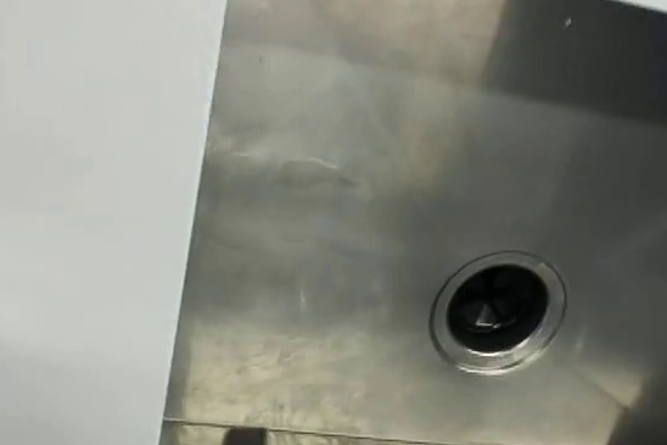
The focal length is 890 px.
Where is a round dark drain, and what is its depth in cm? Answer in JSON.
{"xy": [497, 318], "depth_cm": 76.0}
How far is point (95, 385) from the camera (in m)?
0.53
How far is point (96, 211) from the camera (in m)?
0.47
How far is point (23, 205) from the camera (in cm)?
46.0
